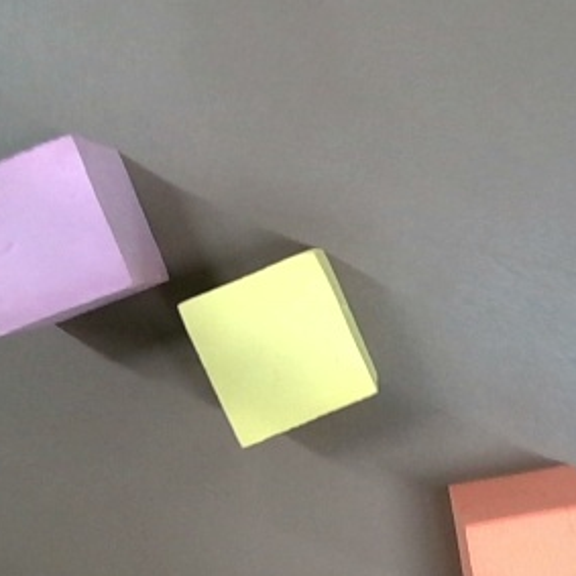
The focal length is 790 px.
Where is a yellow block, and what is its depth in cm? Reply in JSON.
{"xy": [273, 332], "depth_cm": 30.8}
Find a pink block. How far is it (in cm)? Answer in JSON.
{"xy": [47, 228], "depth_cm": 30.3}
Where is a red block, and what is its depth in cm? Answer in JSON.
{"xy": [536, 530], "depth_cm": 31.4}
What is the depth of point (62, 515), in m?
0.372
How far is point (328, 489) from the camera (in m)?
0.374
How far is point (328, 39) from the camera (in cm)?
35.7
